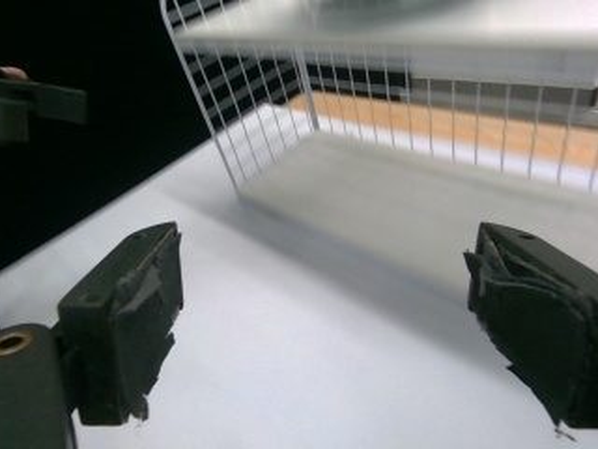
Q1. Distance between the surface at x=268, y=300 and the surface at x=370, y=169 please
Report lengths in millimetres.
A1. 195 mm

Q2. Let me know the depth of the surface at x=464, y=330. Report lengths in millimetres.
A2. 308 mm

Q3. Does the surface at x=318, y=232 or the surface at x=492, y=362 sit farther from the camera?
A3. The surface at x=318, y=232

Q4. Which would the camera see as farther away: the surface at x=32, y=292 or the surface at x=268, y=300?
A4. The surface at x=32, y=292

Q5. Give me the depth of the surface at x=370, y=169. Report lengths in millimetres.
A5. 467 mm

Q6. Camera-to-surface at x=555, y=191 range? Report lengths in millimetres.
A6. 369 mm

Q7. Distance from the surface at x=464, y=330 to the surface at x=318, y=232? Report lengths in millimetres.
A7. 172 mm

